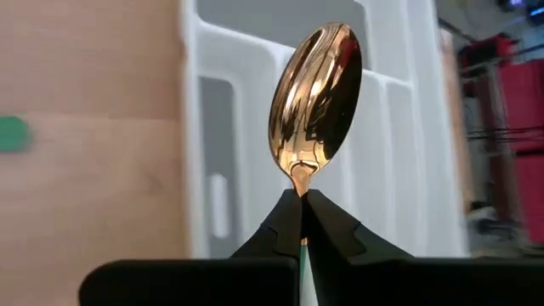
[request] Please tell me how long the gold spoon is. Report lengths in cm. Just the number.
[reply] 5.8
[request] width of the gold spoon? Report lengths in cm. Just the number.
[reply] 3.1
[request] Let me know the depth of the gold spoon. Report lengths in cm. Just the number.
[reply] 9.8
